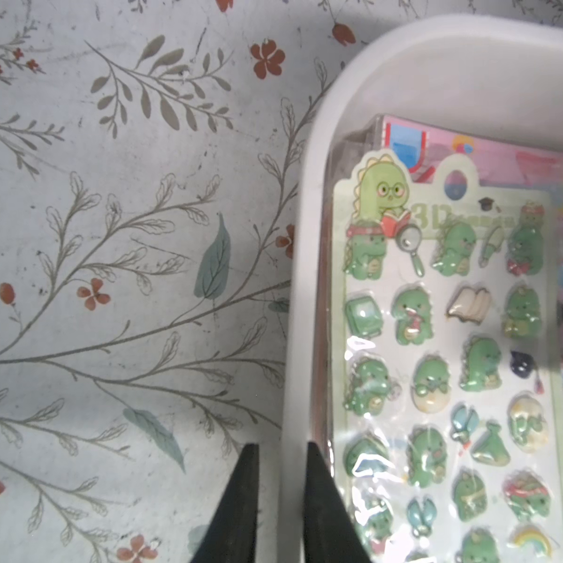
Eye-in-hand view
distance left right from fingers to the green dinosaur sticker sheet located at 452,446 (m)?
Something like 0.062m right.
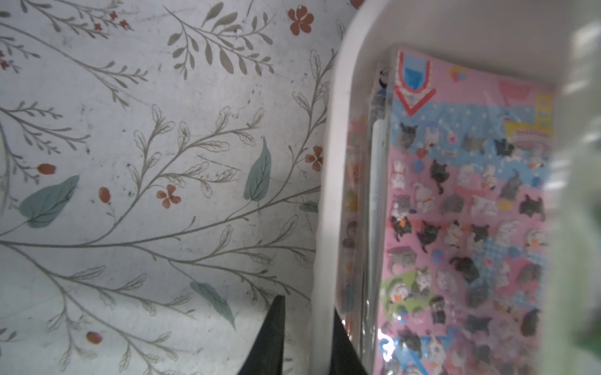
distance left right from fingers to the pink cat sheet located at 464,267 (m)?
Something like 0.076m right.
